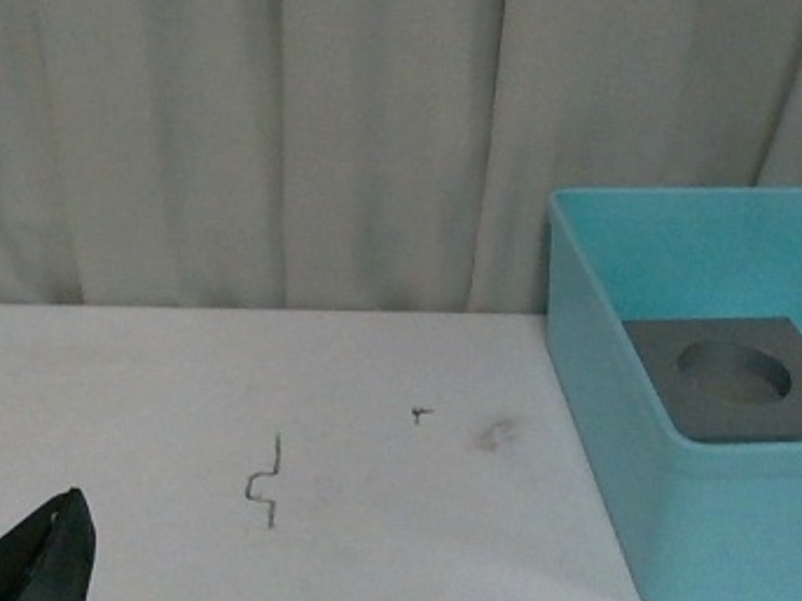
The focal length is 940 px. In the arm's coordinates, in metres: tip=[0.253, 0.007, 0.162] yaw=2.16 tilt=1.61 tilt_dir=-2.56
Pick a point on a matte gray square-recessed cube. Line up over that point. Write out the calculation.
Matte gray square-recessed cube: at (735, 380)
Spot straight below the gripper: below the image
Gap right in the image ≈ 0.170 m
Gap up in the image ≈ 0.287 m
Image right, in the arm's axes = (cos(yaw), sin(yaw)) = (cos(2.16), sin(2.16)) = (-0.556, 0.831)
Image up, in the arm's axes = (-sin(yaw), cos(yaw)) = (-0.831, -0.556)
Move = gap right × image right + gap up × image up = 0.170 × (-0.556, 0.831) + 0.287 × (-0.831, -0.556) = (-0.333, -0.018) m
New position = tip + move = (0.253, 0.007) + (-0.333, -0.018) = (-0.080, -0.011) m
Length of the move = √((-0.333)² + (-0.018)²) = 0.333 m
Lined up already (within 0.02 m)? 0.333 ≥ 0.02, so no
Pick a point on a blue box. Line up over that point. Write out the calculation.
Blue box: at (726, 527)
Spot straight below the gripper: below the image
Gap right in the image ≈ 0.143 m
Gap up in the image ≈ 0.209 m
Image right, in the arm's axes = (cos(yaw), sin(yaw)) = (cos(2.16), sin(2.16)) = (-0.556, 0.831)
Image up, in the arm's axes = (-sin(yaw), cos(yaw)) = (-0.831, -0.556)
Move = gap right × image right + gap up × image up = 0.143 × (-0.556, 0.831) + 0.209 × (-0.831, -0.556) = (-0.253, 0.003) m
New position = tip + move = (0.253, 0.007) + (-0.253, 0.003) = (0.000, 0.010) m
Length of the move = √((-0.253)² + 0.003²) = 0.253 m
Lined up already (within 0.02 m)? 0.253 ≥ 0.02, so no
